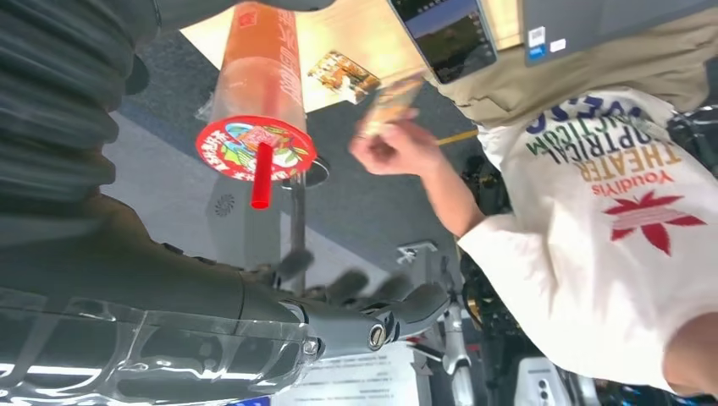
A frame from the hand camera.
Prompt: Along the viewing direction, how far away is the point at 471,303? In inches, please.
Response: 70.7 in

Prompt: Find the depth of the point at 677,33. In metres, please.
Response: 0.591 m

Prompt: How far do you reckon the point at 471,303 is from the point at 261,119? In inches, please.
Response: 68.5 in

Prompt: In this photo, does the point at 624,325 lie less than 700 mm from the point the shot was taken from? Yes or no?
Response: yes

